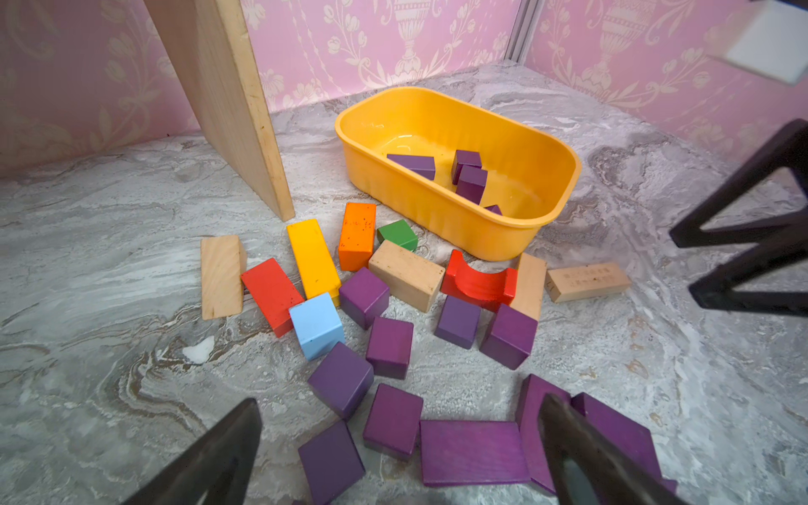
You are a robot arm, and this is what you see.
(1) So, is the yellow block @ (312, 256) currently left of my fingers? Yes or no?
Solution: yes
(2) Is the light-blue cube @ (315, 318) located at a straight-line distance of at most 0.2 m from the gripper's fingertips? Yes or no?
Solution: yes
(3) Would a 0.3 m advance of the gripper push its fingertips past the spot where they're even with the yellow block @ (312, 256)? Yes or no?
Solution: yes
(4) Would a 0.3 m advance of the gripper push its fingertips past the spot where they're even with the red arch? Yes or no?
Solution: yes
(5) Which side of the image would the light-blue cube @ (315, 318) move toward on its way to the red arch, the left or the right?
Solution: right
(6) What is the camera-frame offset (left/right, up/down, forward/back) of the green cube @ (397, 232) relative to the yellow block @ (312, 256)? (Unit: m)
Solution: right by 0.075, up by 0.022, forward by 0.026
